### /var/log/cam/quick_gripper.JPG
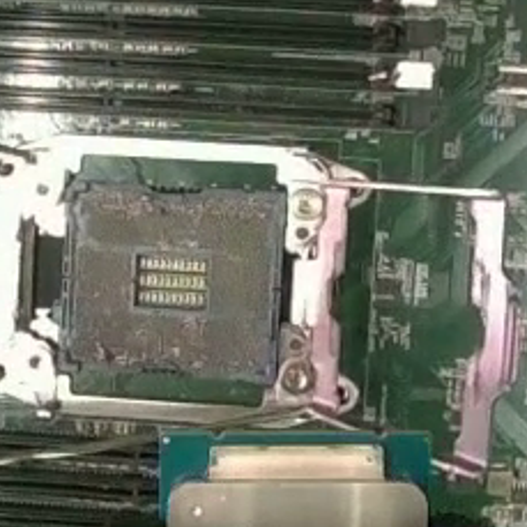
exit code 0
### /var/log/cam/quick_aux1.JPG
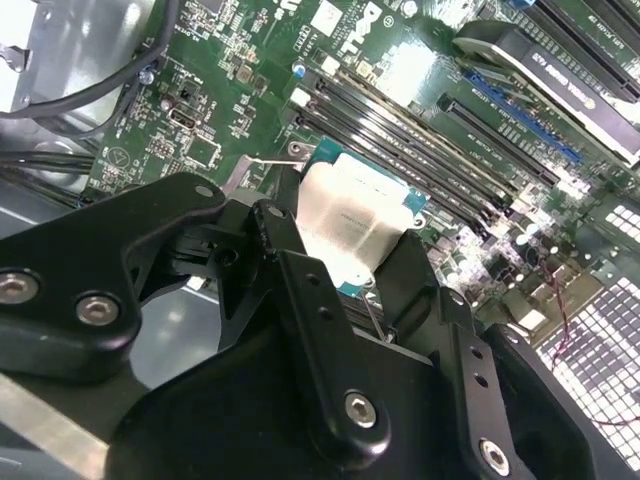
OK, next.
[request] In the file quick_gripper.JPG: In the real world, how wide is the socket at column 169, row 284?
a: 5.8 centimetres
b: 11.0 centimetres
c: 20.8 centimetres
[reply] a
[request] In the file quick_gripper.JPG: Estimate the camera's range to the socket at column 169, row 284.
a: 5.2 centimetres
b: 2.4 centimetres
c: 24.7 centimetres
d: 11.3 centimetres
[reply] c
